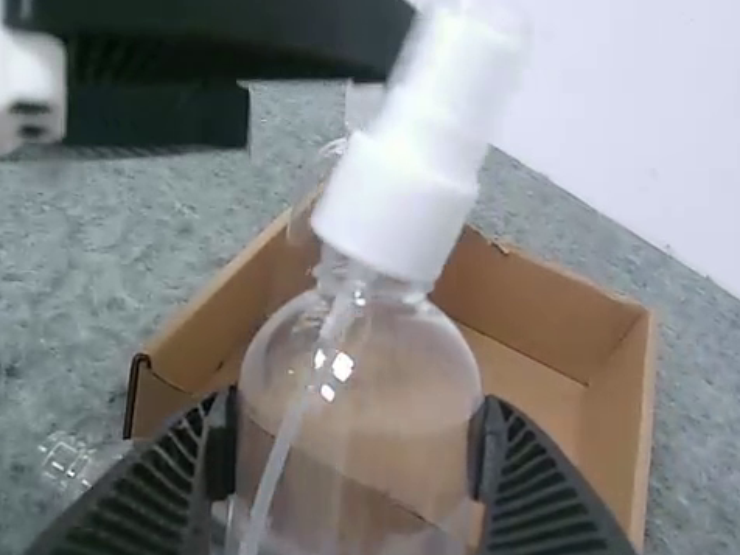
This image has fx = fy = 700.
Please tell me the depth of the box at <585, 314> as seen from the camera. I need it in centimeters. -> Looks like 35.0 centimeters.
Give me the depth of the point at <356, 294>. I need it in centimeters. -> Roughly 11.2 centimeters from the viewpoint.
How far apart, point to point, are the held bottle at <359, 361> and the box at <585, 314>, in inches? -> I'd say 10.1 inches.
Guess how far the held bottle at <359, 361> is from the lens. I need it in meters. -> 0.115 meters or so.
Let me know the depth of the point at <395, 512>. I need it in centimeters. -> Approximately 11.9 centimeters.
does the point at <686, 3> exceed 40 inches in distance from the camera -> No.
